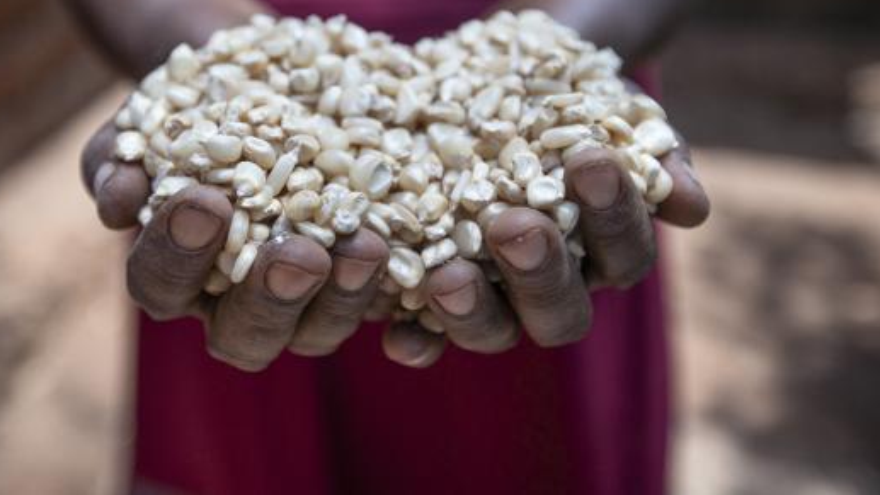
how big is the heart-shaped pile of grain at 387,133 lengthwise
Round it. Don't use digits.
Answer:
Sixteen centimetres.
